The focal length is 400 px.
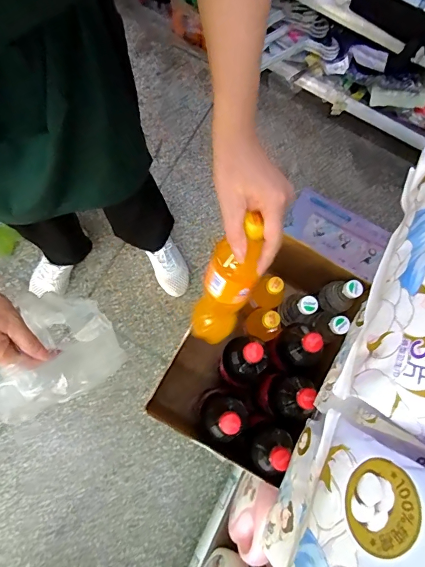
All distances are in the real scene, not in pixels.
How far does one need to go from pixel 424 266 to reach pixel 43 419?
1172mm

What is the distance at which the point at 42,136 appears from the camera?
53.8 cm

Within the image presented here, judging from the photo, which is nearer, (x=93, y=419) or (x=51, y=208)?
(x=51, y=208)

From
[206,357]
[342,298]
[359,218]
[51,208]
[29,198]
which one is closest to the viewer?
[29,198]

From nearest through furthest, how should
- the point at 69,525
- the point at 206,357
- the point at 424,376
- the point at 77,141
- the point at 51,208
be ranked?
the point at 424,376 < the point at 77,141 < the point at 51,208 < the point at 206,357 < the point at 69,525

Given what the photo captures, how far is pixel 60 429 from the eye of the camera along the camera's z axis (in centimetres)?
112.9

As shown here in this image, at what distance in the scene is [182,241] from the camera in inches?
50.48

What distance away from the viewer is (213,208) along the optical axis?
131.0 centimetres

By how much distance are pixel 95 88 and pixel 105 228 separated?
790mm

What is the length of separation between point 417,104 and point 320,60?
0.34 m

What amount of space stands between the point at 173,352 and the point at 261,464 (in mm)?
580

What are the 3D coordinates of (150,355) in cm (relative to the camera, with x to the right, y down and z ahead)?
(-18.2, 21.2, 118.7)

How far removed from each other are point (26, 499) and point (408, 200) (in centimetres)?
122.3

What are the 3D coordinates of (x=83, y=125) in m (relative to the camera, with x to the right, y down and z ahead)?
(-0.177, -0.216, 0.540)

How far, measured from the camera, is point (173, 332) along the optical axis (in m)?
1.20

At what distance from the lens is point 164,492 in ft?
3.62

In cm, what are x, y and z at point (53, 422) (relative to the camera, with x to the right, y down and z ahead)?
(-44.3, 38.7, 113.1)

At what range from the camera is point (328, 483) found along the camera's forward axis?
0.18 meters

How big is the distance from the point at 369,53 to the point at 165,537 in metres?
1.48

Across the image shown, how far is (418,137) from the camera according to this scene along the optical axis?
1250 millimetres

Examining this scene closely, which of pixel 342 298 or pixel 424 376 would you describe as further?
pixel 342 298

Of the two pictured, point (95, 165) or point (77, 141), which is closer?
point (77, 141)

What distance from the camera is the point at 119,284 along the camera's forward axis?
1.23 metres
